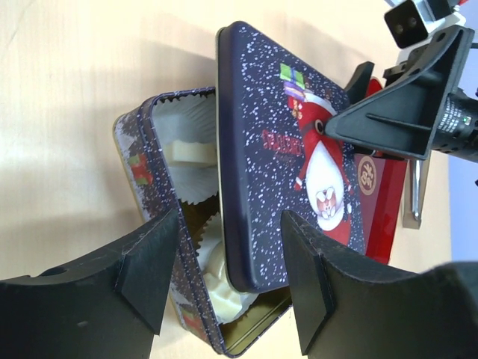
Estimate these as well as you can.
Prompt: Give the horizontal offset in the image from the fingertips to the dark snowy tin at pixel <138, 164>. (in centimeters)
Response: 5.5 cm to the left or so.

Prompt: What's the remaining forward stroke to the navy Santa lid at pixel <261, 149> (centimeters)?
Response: That'd be 4.6 cm.

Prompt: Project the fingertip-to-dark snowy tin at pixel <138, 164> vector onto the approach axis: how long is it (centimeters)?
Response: Around 3.7 cm to go.

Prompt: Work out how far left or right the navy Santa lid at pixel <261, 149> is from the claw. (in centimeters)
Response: It comes to 1.9 cm to the right.

